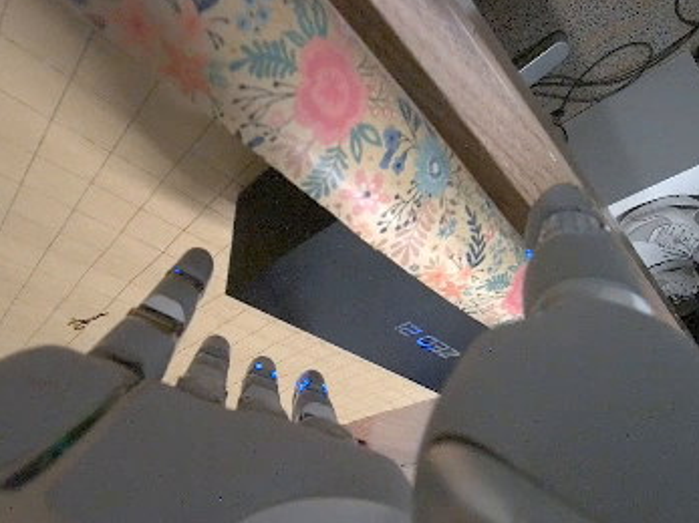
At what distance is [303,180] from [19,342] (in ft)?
1.193

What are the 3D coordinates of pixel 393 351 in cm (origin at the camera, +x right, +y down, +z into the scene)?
(2.4, 4.7, 24.8)

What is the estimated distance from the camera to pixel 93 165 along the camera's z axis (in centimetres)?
21.3

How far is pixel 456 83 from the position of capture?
0.186m

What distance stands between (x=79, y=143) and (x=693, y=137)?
4.141 feet

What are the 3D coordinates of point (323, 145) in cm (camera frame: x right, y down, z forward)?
(-0.8, -2.9, 12.6)

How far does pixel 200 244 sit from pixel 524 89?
0.182 meters

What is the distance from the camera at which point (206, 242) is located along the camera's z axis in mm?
260

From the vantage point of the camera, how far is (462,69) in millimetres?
181

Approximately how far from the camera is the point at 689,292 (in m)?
1.184

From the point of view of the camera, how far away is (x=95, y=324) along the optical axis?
13.33 inches

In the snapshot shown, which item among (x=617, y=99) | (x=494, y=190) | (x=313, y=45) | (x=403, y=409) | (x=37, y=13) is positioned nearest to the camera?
(x=313, y=45)

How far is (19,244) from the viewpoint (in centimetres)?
25.8

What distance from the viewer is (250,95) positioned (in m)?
0.113

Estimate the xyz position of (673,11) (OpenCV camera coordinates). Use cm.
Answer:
(72.5, -51.4, 109.6)

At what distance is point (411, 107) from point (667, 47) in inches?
52.09

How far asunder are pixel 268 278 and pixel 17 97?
0.403ft

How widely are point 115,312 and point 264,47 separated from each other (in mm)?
277

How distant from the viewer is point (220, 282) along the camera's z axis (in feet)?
0.962

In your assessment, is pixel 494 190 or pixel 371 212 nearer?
pixel 371 212

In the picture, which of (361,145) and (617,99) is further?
(617,99)

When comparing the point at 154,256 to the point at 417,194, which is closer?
the point at 417,194

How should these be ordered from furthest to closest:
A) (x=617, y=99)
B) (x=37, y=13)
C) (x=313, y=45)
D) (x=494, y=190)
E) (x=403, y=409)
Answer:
(x=617, y=99) > (x=403, y=409) > (x=494, y=190) > (x=37, y=13) > (x=313, y=45)
